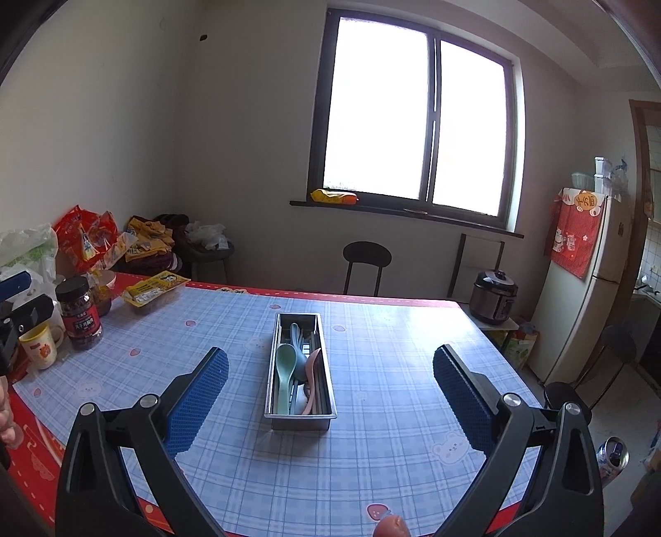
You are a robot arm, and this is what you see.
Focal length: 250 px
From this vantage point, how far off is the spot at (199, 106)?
3.7 feet.
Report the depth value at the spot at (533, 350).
4.5 feet.
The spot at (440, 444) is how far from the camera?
0.9 feet.
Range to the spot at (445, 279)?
5.0 feet.
